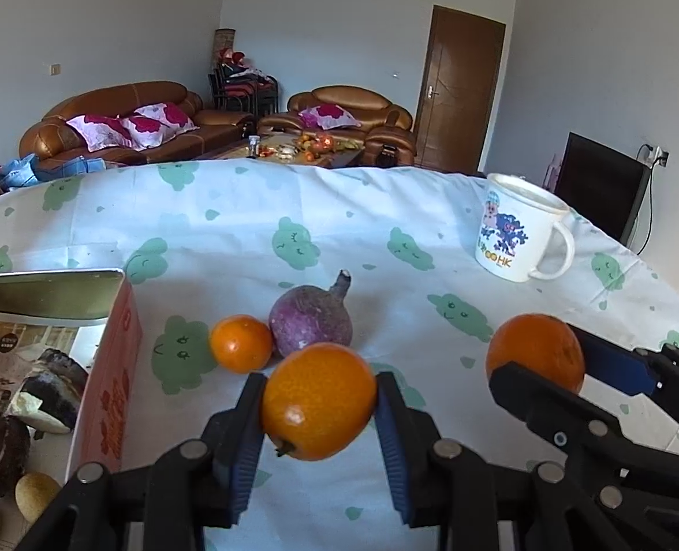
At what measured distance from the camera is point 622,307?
1.022ft

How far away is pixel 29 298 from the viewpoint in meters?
0.184

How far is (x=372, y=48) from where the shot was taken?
349.4 centimetres

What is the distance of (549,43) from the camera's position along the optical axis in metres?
2.246

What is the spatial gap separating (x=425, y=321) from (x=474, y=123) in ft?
14.133

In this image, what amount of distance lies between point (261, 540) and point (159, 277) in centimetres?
22.4

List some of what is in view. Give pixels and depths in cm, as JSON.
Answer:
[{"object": "open tin", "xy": [43, 285], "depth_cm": 18.3}, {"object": "purple passion fruit", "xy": [311, 323], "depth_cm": 19.4}, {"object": "small mandarin", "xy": [240, 343], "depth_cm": 18.8}, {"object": "tabletop", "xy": [331, 222], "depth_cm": 36.6}]

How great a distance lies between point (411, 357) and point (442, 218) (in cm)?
22.7

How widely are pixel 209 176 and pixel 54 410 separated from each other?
0.274m

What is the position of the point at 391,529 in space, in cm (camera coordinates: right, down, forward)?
(2.6, 11.7, 13.1)

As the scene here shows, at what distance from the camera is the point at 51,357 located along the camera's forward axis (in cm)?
13.3

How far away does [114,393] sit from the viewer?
5.71 inches

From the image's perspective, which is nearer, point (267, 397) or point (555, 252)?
point (267, 397)

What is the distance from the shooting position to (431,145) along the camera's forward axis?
13.126 feet

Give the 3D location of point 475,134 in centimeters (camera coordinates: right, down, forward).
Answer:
(167.3, -173.9, 385.7)

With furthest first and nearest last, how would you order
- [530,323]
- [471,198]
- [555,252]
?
[471,198] > [555,252] > [530,323]

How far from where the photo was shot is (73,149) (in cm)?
168.8

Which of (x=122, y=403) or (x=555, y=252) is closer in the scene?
(x=122, y=403)
